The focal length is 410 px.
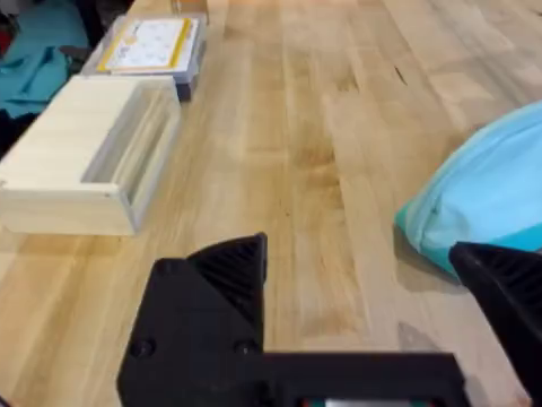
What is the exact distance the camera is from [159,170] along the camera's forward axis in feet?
1.330

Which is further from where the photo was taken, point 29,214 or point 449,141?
point 449,141

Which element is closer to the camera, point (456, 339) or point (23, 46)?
point (456, 339)

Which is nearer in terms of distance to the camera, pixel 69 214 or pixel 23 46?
pixel 69 214

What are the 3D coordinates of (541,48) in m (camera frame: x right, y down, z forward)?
(0.376, -0.216, 0.576)

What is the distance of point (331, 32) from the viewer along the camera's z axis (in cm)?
63.7

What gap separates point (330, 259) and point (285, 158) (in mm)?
133

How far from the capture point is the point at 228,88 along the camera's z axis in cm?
52.3

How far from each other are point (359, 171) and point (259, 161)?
100 millimetres

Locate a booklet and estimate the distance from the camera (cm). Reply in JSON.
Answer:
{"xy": [147, 45], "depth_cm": 51.9}

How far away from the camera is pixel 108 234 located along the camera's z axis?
349 millimetres

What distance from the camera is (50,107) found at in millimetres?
396

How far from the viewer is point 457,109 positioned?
47.4 cm

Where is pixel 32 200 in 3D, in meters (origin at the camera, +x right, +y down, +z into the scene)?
(-0.187, -0.002, 0.321)

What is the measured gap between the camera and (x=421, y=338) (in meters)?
0.275

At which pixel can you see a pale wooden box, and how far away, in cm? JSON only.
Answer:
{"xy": [80, 158], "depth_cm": 33.8}

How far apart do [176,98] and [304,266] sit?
0.811 ft

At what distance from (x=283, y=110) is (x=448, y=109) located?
18.9 cm

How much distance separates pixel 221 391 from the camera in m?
0.092
